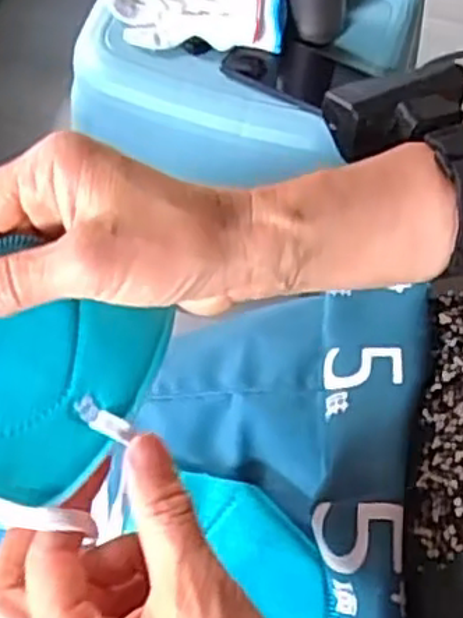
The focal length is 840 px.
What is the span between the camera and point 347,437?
40.6 cm

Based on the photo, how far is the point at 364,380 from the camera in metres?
0.436

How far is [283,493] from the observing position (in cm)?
44.3

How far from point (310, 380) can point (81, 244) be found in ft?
0.627

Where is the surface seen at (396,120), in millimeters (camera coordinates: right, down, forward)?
(76, -87, 378)

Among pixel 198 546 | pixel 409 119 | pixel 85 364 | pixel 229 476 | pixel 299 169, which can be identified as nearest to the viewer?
pixel 198 546

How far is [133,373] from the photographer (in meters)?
0.344

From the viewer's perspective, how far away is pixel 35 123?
47.55 inches

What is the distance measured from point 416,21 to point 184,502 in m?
0.692

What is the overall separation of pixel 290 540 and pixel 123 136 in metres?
0.529

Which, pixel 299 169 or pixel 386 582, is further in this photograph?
pixel 299 169

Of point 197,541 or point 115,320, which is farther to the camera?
point 115,320

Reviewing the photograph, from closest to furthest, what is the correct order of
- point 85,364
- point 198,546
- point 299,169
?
point 198,546 < point 85,364 < point 299,169

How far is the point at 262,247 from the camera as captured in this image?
331 mm

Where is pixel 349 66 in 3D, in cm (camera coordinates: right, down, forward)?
(12.0, -24.8, 84.0)

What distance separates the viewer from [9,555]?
0.325 meters

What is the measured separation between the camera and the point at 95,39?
0.819m

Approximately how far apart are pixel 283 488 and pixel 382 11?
60.4 cm

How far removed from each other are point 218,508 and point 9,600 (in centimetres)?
13.2

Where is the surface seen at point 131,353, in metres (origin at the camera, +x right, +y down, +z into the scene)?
(-0.040, 0.018, 0.346)

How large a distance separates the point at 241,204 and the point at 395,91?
10.8 centimetres

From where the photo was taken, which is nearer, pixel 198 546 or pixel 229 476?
pixel 198 546

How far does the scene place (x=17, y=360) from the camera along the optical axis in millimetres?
331
